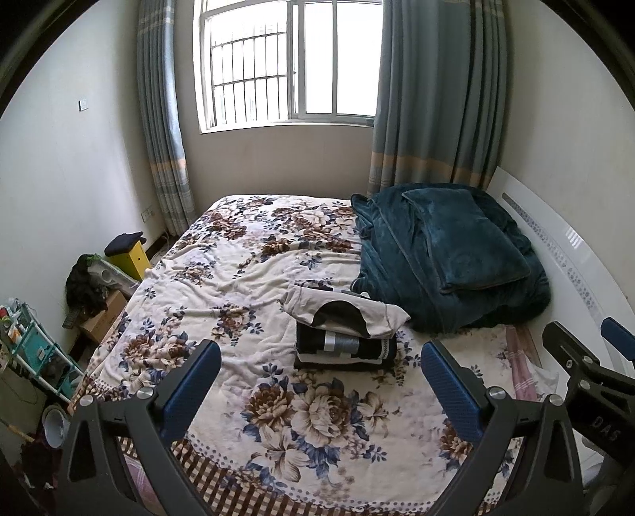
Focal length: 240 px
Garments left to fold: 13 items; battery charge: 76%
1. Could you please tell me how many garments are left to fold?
13 items
2. Which of pixel (221, 154) or pixel (259, 289) is the shorter distance from the camera? Format: JSON
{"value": "pixel (259, 289)"}
3. What depth does the camera see the floral bedspread at (246, 274) at (metres)? Format: JSON
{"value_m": 1.009}
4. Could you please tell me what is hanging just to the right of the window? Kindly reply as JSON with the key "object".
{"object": "curtain"}
5. Tell me how far it is between the floral bedspread at (246, 274) and pixel (221, 154). I need it in metres. Format: JSON
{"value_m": 1.191}
6. Quick one: depth of the cream shirt at (345, 311) (metres)? Format: JSON
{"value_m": 0.692}
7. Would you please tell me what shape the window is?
Rectangular
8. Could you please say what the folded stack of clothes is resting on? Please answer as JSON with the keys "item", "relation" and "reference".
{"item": "folded stack of clothes", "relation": "on", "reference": "bed"}
